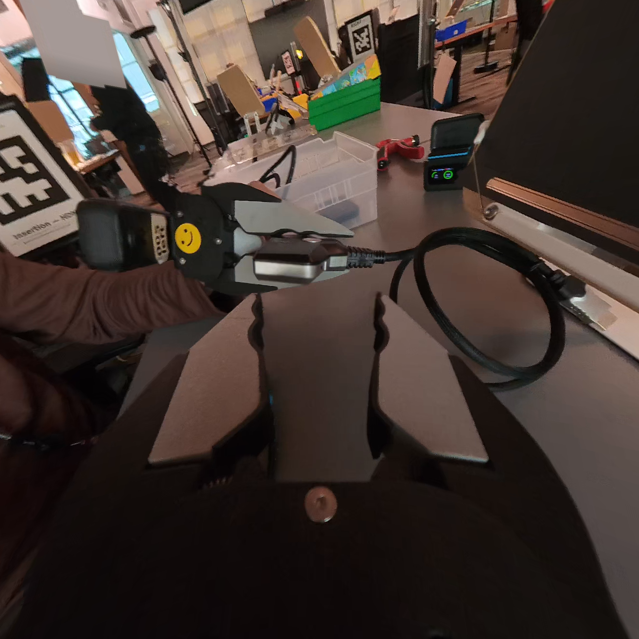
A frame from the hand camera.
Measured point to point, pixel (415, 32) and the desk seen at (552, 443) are 226.1 cm apart.
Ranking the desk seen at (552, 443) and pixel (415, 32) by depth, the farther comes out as pixel (415, 32).
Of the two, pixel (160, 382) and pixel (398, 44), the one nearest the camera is pixel (160, 382).
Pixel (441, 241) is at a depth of 19.4 cm.
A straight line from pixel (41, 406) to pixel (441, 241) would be 49.8 cm long.
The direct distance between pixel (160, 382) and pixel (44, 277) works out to 44.2 cm.
